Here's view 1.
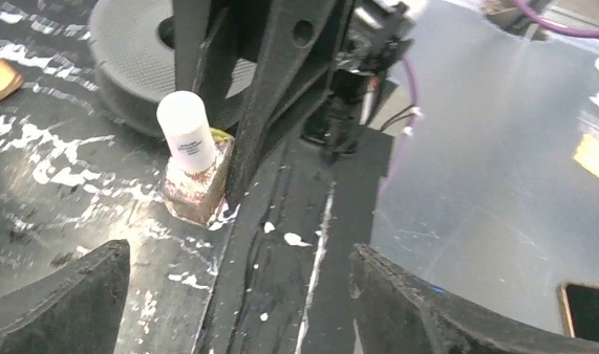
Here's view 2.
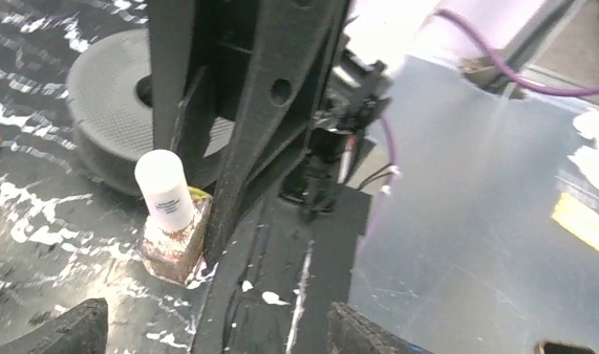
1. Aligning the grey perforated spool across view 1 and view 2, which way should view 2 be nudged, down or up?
up
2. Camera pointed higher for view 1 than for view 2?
no
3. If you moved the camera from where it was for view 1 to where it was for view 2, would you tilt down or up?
up
